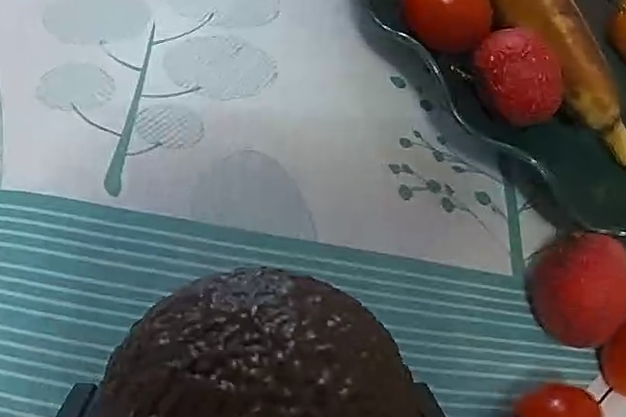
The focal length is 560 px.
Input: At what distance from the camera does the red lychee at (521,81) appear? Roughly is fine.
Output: 16 cm
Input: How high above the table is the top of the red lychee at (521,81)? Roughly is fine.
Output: 4 cm
